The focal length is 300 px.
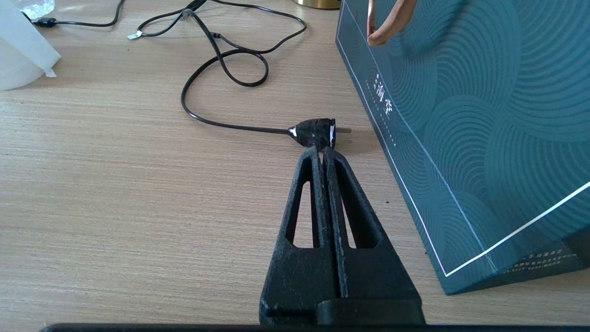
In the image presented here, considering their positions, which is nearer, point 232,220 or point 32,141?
point 232,220

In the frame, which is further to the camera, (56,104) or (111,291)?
(56,104)

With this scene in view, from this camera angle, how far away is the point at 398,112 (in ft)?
0.813

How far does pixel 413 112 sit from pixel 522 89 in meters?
0.094

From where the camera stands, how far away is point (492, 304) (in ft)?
0.694

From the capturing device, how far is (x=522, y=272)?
18.6 centimetres

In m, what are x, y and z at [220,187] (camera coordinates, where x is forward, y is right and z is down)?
(0.259, -0.066, 0.018)

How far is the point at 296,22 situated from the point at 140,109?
9.38 inches

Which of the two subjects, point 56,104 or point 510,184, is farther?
point 56,104

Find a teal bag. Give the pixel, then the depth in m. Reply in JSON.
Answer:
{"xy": [465, 115], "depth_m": 0.170}

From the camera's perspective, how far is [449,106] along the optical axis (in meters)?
0.182

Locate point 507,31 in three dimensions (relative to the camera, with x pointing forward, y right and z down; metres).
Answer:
(0.134, 0.096, -0.062)

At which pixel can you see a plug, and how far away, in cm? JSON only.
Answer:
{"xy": [315, 132], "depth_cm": 26.9}

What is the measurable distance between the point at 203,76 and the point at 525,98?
12.14 inches

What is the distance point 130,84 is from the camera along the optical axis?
0.334m

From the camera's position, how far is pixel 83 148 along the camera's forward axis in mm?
281

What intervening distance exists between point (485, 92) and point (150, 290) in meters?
0.243

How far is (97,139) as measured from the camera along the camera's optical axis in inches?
11.34

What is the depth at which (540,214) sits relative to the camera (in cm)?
13.2
